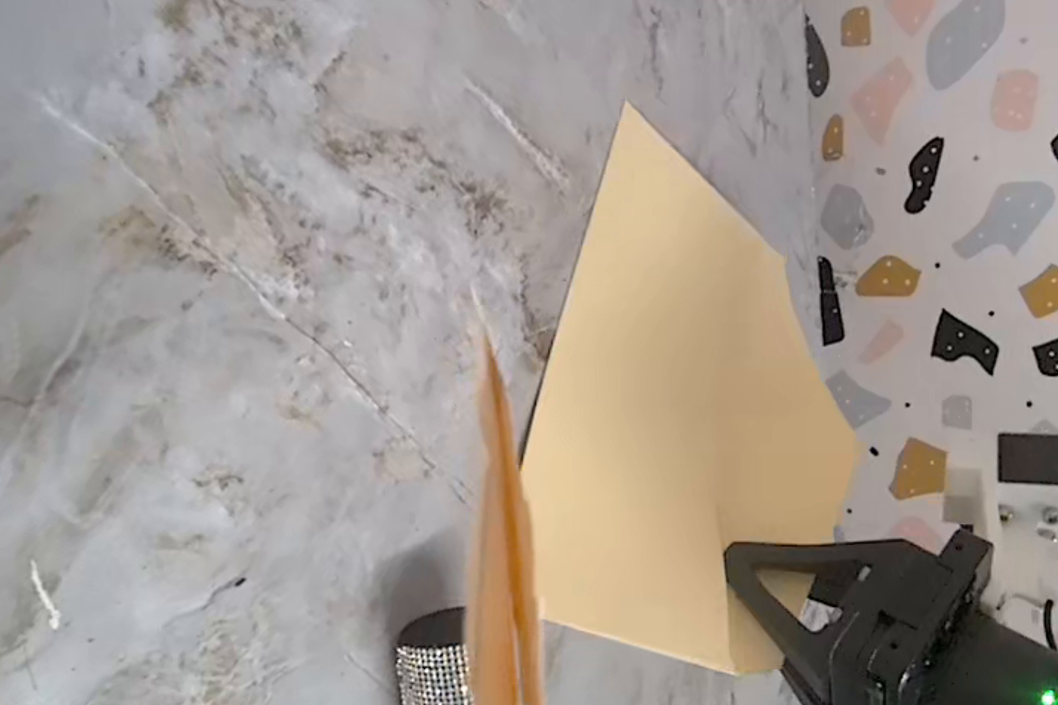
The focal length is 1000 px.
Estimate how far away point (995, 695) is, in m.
0.340
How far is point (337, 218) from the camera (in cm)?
31.9
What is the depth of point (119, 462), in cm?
26.9
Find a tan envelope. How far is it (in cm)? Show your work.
Position in the image: (674, 415)
Endpoints: (634, 644), (755, 232)
Size in pixels = √((755 − 634)² + (644 − 232)²) = 429 px
Real size ≈ 21.6 cm
Distance = focal length × real size ÷ size in pixels = 1000 × 21.6 ÷ 429 = 50.3 cm
